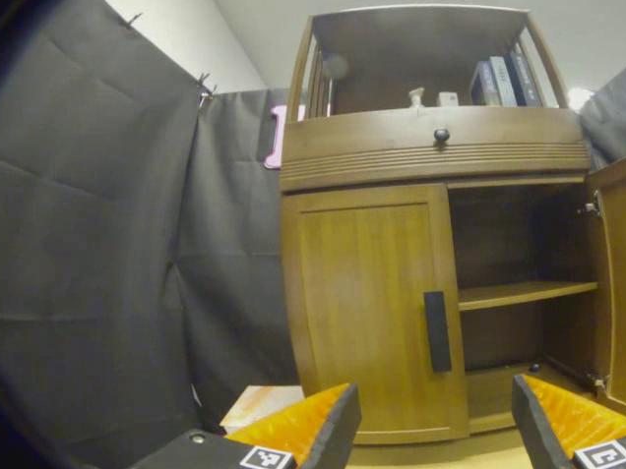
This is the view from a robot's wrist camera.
Distance of the brown shoe cabinet at (434, 146) from the lens (millimeters)? Use a full sentence.
Answer: The brown shoe cabinet at (434, 146) is at a depth of 497 millimetres.
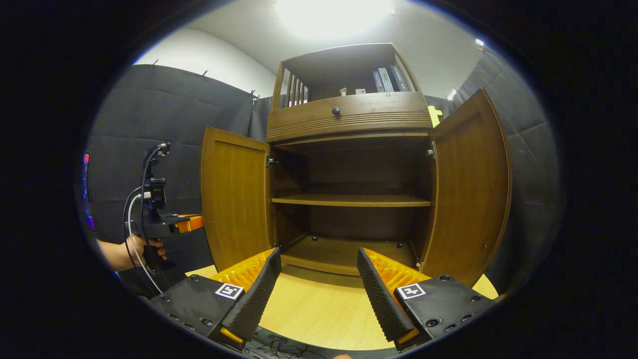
Distance of the point at (218, 278) from the lens (millimeters)? Use a full sentence.
Answer: The point at (218, 278) is at a depth of 74 millimetres.
